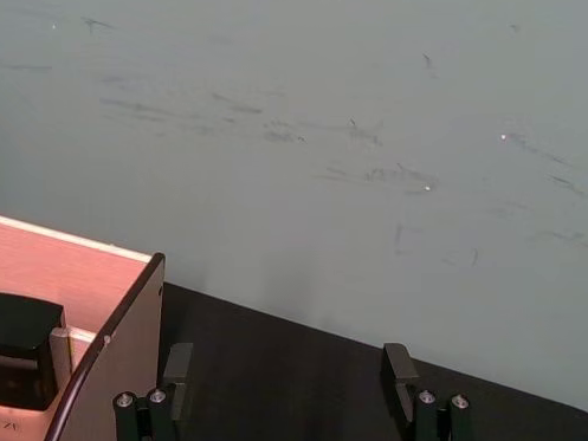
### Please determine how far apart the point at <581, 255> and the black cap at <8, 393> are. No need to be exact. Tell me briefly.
Straight line: 0.38 metres.

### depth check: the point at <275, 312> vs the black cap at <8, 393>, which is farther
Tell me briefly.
The point at <275, 312> lies farther out.

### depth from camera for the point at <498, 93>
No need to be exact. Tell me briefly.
Depth: 0.32 metres.

